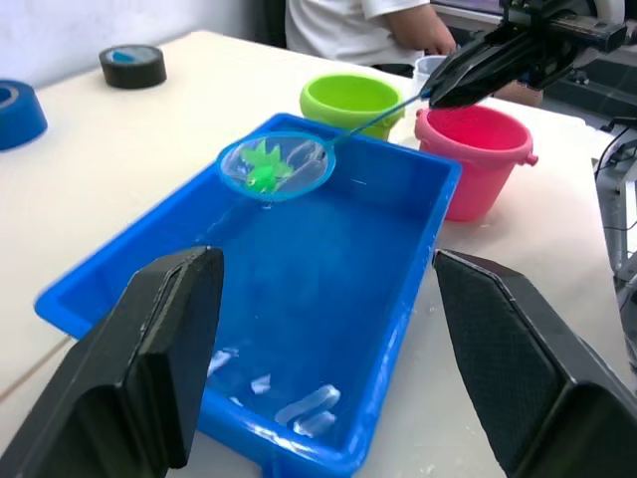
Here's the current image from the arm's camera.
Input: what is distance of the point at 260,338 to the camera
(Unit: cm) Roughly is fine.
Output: 25
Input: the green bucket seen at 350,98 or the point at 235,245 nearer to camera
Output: point at 235,245
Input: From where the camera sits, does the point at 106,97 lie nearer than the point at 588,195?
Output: no
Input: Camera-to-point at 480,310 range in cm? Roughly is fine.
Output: 8
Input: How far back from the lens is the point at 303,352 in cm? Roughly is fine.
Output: 25
